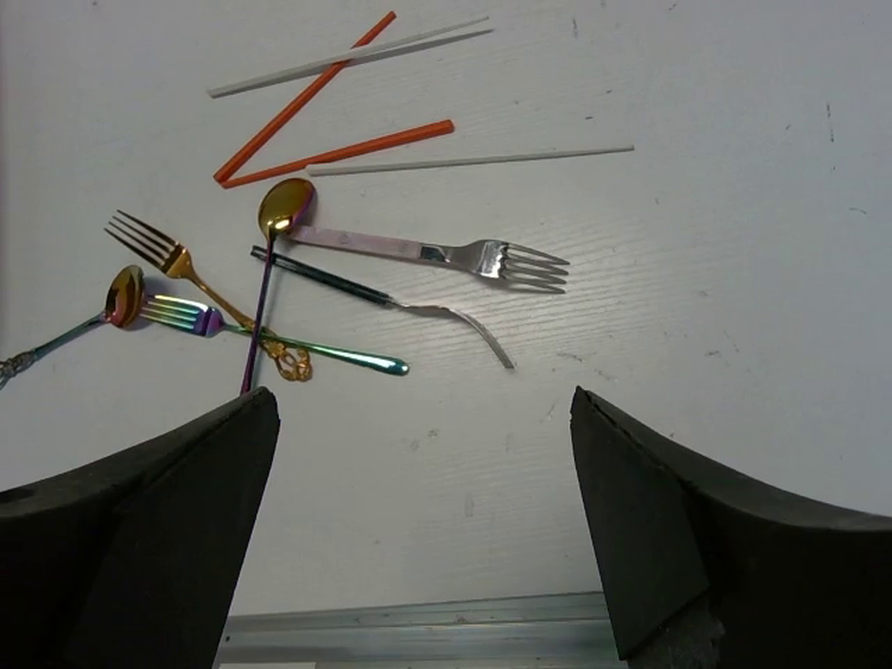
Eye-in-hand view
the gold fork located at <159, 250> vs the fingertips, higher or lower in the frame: higher
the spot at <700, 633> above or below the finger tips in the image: below
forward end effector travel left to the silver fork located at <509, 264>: 187 millimeters
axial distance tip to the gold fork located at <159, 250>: 248 millimeters
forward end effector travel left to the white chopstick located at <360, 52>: 350 millimeters
